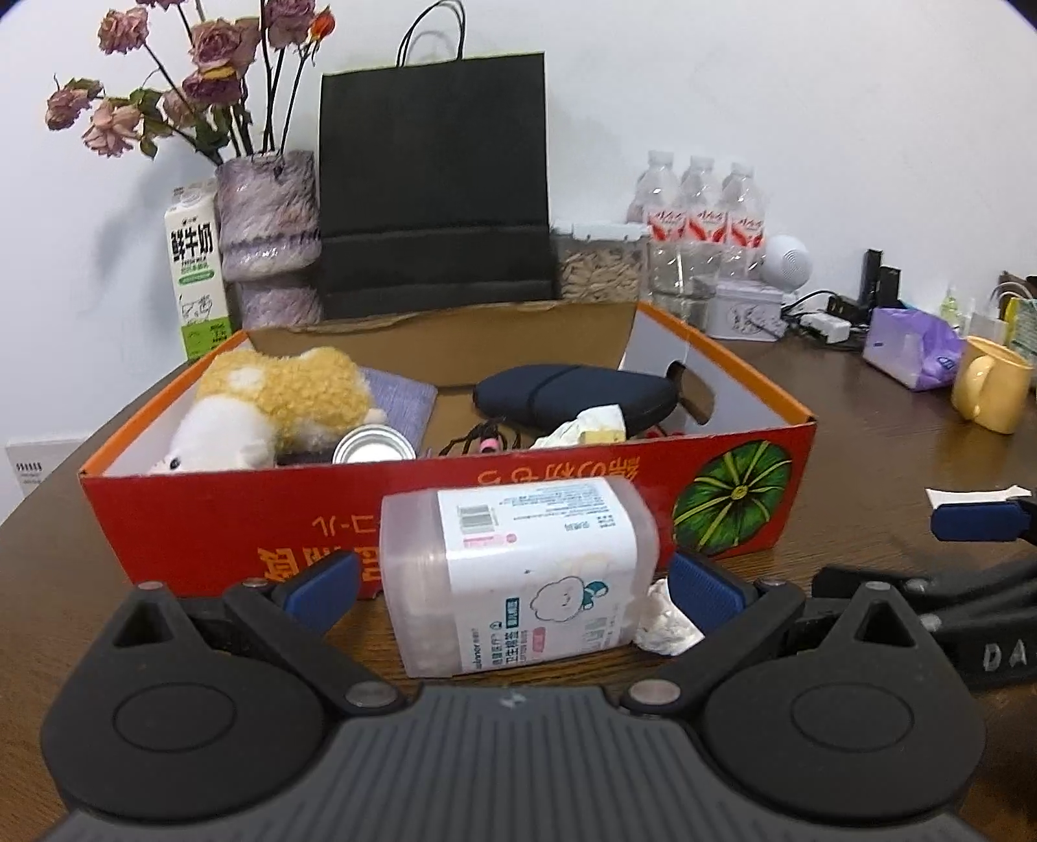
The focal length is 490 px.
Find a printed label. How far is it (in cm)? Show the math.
Pixel: (519, 577)
Edges: (450, 582), (635, 556)
Span in the image = √((635 - 450)² + (582 - 556)²) = 187 px
Real span ≈ 5.4 cm
Depth = focal length × real span / span in the image = 490 × 5.4 / 187 = 14.1 cm
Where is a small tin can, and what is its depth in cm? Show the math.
Pixel: (374, 445)
Edges: (337, 444), (408, 440)
Span in the image = √((408 - 337)² + (444 - 440)²) = 71 px
Real span ≈ 3.6 cm
Depth = focal length × real span / span in the image = 490 × 3.6 / 71 = 24.8 cm
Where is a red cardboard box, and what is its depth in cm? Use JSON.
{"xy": [214, 532], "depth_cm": 16.6}
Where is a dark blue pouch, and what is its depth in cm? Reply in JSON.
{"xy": [571, 392], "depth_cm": 28.9}
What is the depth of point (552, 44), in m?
0.48
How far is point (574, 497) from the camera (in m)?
0.15
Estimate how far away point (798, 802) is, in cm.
3.4
